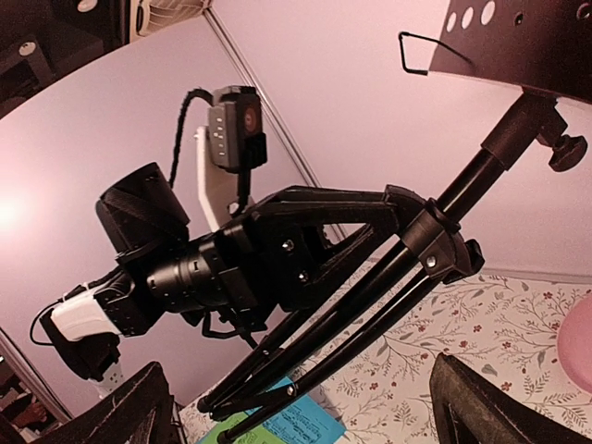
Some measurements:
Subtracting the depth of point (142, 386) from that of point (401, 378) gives 40.5 cm.
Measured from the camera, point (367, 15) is 48.9 cm away.
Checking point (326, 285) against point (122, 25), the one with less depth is point (326, 285).
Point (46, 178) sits 62.4 cm from the camera.
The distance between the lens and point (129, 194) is 21.2 cm.
